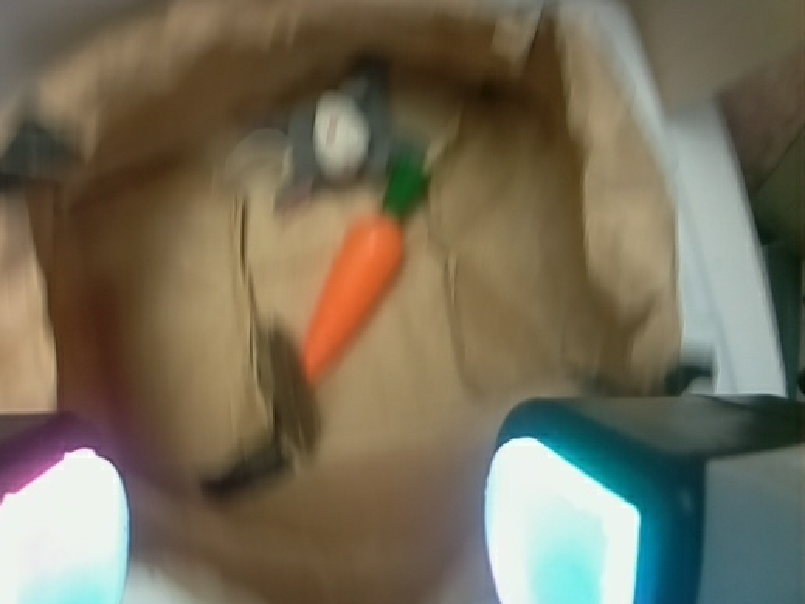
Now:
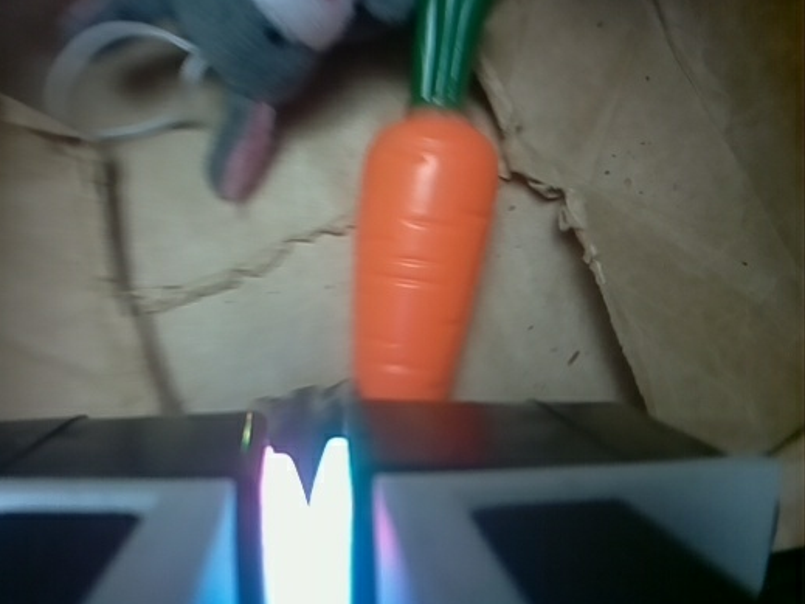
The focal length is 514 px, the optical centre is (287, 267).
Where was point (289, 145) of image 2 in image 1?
[329, 204]
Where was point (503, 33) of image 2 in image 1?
[440, 169]
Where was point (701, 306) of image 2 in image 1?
[503, 313]
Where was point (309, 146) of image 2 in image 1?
[338, 207]
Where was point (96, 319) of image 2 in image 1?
[227, 271]
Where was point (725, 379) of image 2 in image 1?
[506, 348]
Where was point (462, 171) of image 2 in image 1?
[400, 240]
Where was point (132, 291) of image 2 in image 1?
[245, 261]
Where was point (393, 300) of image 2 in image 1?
[362, 287]
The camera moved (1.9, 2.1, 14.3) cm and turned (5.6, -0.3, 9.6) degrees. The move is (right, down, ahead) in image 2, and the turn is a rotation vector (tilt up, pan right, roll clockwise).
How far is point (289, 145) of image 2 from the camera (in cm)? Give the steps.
Match in image 1: (329, 204)
Lens distortion: small
Corrected for the turn = (329, 204) rotated by (-5.6, 0.3, -9.6) degrees = (325, 248)
Disparity in y = 248 - 145 = 103 px
Pixels from centre = 248 - 267 = -19 px
Depth = (focal length · move down - pixels from centre · move ahead) / disparity = (514 · 2.1 - (-19) · 14.3) / 103 = (1079.4 - (-271.7)) / 103 = 1351.1 / 103 = 13.1 cm
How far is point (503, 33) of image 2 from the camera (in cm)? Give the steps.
Match in image 1: (440, 169)
Lens distortion: small
Corrected for the turn = (440, 169) rotated by (-5.6, 0.3, -9.6) degrees = (426, 196)
Disparity in y = 196 - 33 = 163 px
Pixels from centre = 196 - 267 = -71 px
Depth = (focal length · move down - pixels from centre · move ahead) / disparity = (514 · 2.1 - (-71) · 14.3) / 163 = (1079.4 - (-1015.3)) / 163 = 2094.7 / 163 = 12.9 cm
